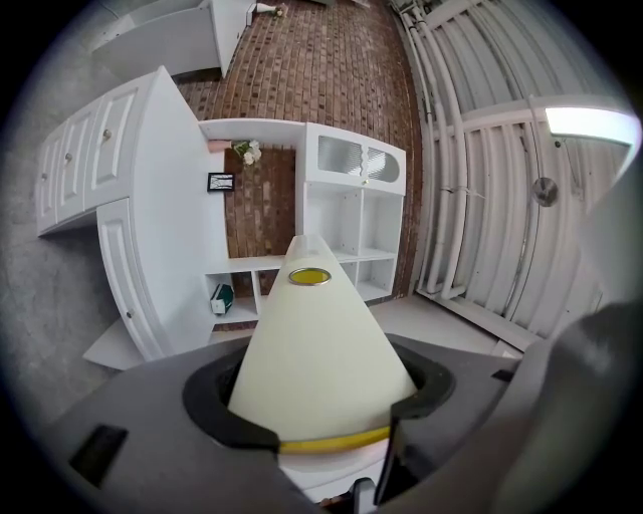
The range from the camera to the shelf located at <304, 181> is 70.5 cm.
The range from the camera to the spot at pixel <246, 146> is 70.2 cm.
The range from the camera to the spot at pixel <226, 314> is 77.7 cm.
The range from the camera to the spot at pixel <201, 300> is 60.3 cm.
